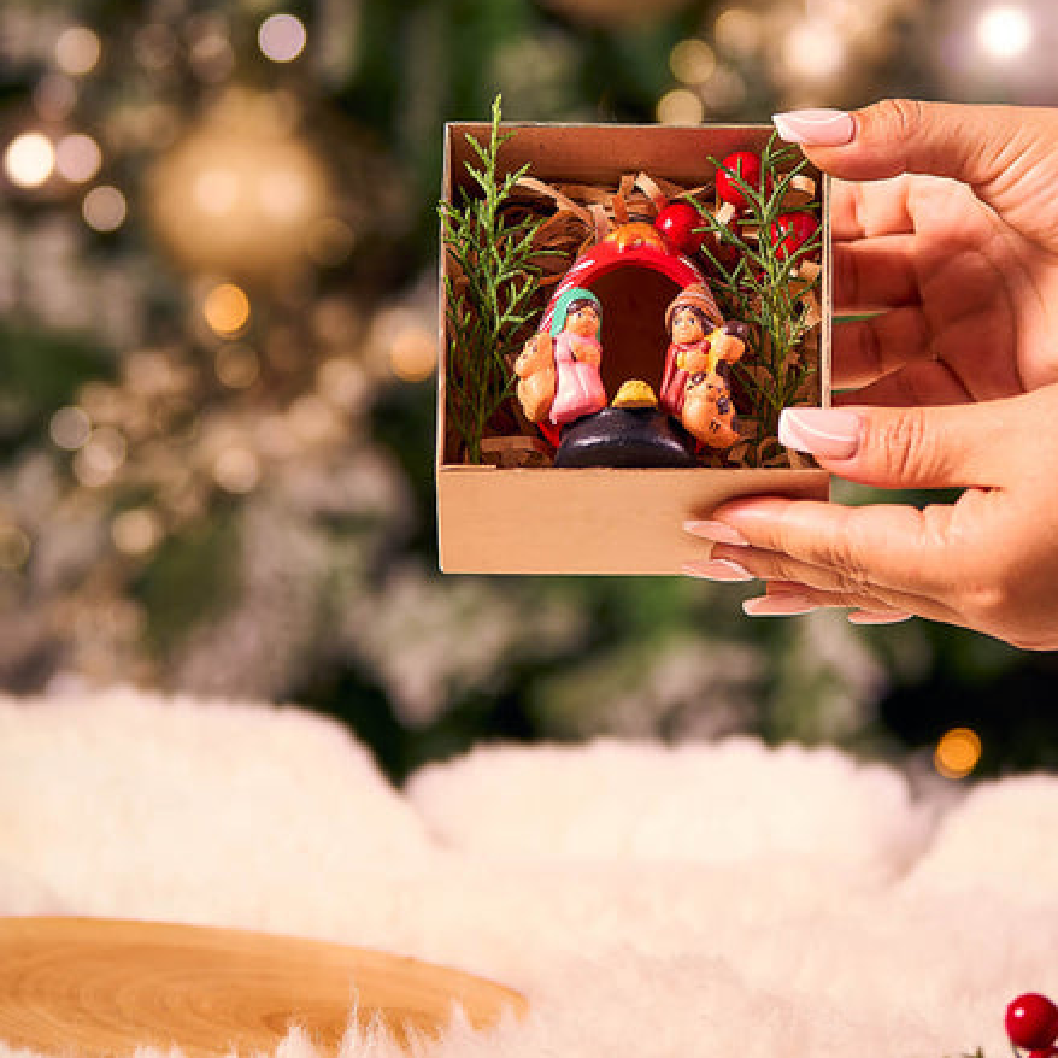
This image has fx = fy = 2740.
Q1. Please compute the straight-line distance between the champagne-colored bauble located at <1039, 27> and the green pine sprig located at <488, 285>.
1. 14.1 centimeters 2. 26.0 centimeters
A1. 2

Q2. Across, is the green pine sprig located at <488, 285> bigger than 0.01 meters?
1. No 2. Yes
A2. 2

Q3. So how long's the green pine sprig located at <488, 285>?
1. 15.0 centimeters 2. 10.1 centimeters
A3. 2

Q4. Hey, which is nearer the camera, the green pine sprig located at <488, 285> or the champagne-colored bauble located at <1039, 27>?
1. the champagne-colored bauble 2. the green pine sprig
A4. 2

